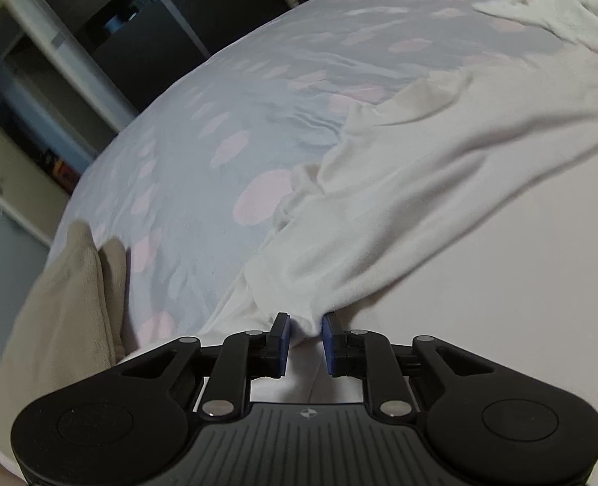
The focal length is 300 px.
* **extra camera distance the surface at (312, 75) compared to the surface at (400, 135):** 19.5 centimetres
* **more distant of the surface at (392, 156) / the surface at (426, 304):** the surface at (392, 156)
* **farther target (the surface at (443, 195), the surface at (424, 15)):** the surface at (424, 15)
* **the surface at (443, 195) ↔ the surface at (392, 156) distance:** 6.8 centimetres
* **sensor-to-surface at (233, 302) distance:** 22.4 centimetres
